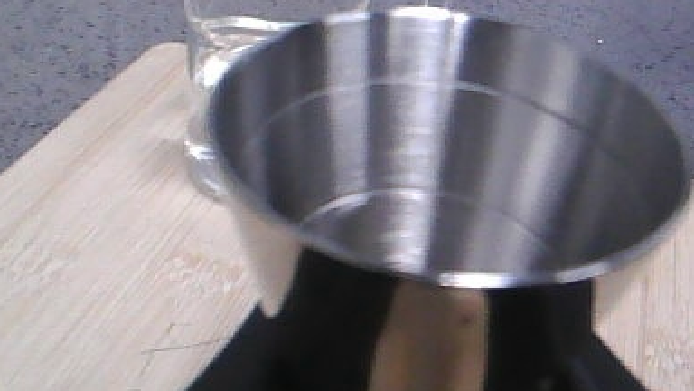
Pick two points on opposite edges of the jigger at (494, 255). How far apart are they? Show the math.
True span ≈ 4.1 cm
Edges: (271, 325), (687, 196)
Span in the image = sqrt((687 - 271)^2 + (325 - 196)^2) = 436 px
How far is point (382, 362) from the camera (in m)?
0.08
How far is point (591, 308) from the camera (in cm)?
7.6
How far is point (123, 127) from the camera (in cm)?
26.2
